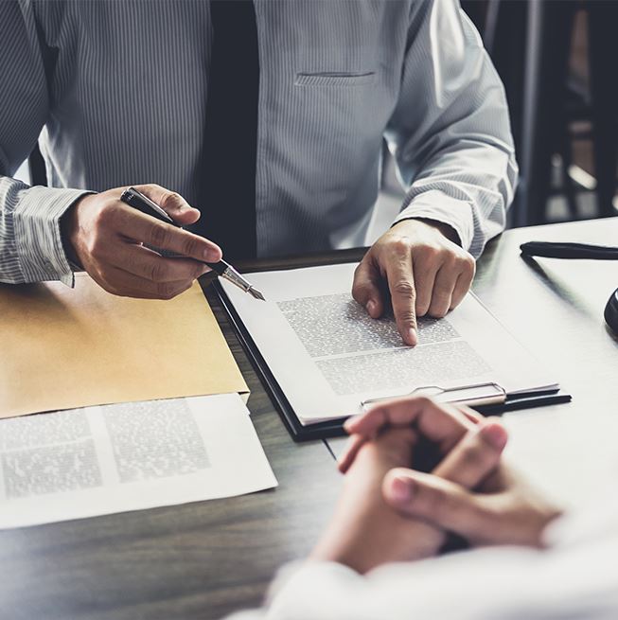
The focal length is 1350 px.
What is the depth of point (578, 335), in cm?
113.3
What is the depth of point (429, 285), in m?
1.150
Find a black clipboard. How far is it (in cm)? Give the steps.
Pixel: (338, 425)
Endpoints: (256, 371), (571, 399)
Apparent size = √((571 − 256)² + (399 − 371)²) = 316 px
True size ≈ 23.9 cm
Depth = focal length × true size / apparent size = 1350 × 23.9 / 316 = 102.1 cm
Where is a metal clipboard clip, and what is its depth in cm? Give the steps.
Pixel: (451, 396)
Endpoints: (361, 401), (504, 392)
Apparent size = √((504 − 361)² + (401 − 392)²) = 143 px
True size ≈ 10.9 cm
Depth = focal length × true size / apparent size = 1350 × 10.9 / 143 = 102.9 cm
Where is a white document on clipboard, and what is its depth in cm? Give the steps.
Pixel: (372, 349)
Endpoints: (241, 321), (556, 383)
Apparent size = √((556 − 241)² + (383 − 321)²) = 321 px
True size ≈ 25.8 cm
Depth = focal length × true size / apparent size = 1350 × 25.8 / 321 = 108.5 cm
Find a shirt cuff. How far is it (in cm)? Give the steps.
Pixel: (44, 233)
Endpoints: (43, 281), (44, 187)
Apparent size = √((44 − 43)² + (281 − 187)²) = 94 px
True size ≈ 8.0 cm
Depth = focal length × true size / apparent size = 1350 × 8.0 / 94 = 114.9 cm
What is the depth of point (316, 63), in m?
1.376
